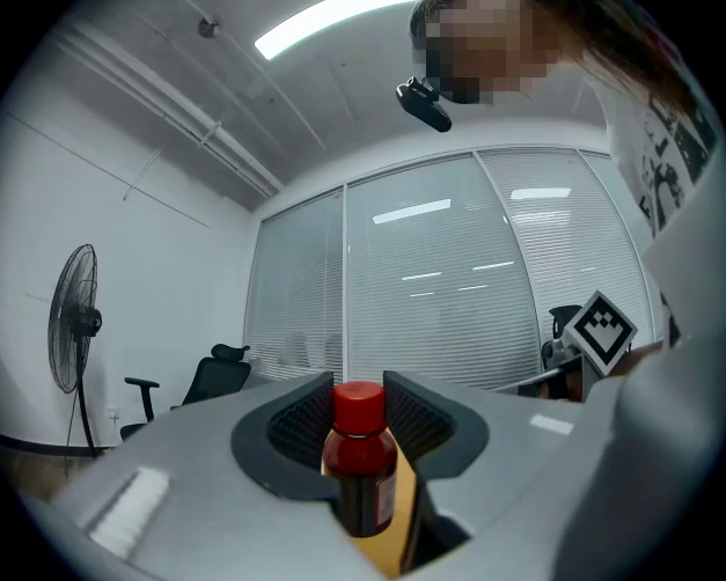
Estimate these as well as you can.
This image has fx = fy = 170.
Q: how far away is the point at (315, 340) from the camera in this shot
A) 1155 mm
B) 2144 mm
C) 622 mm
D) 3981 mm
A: A)
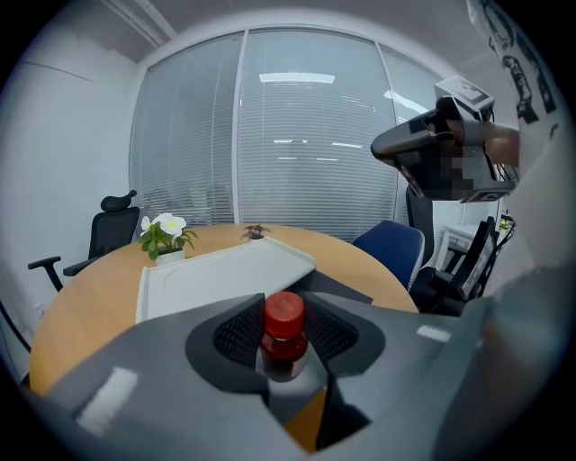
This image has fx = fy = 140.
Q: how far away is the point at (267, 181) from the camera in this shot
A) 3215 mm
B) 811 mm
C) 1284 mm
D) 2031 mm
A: B)
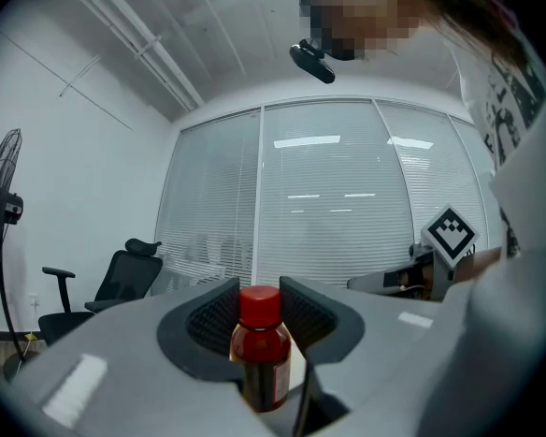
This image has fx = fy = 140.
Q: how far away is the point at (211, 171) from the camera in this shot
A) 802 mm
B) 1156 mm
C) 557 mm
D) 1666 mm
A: B)
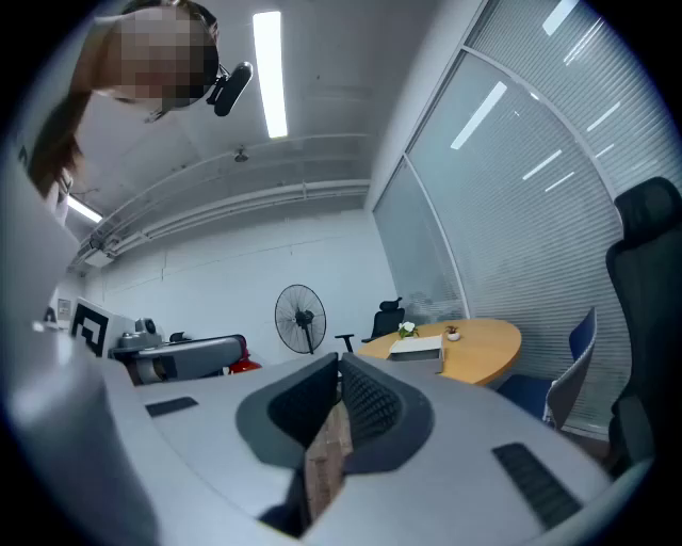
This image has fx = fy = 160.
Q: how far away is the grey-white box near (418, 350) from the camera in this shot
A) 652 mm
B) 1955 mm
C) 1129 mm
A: A)
